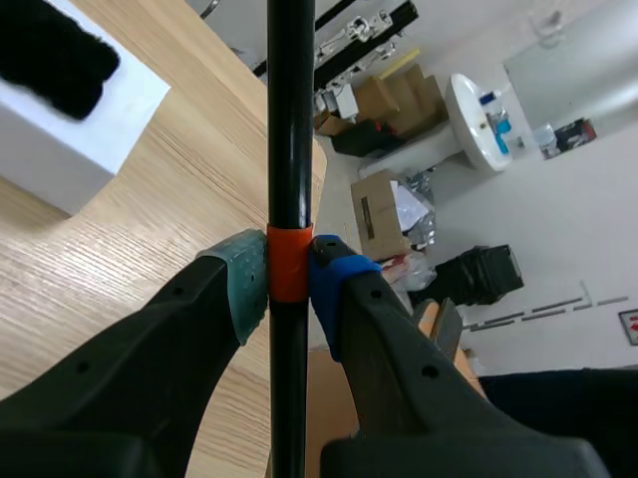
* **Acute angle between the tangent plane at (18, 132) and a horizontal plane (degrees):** 90
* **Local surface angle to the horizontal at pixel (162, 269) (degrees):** 0
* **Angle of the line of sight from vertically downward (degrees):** 56
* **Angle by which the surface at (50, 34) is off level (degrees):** 13
